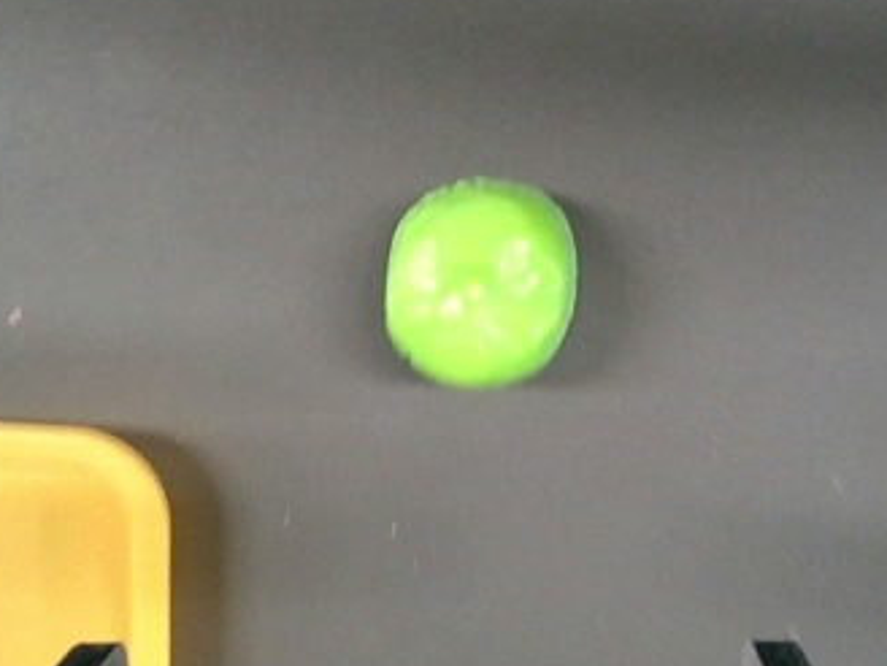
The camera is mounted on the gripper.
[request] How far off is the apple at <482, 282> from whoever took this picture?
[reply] approximately 33.8 cm
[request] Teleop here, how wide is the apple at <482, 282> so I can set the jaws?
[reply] approximately 6.4 cm
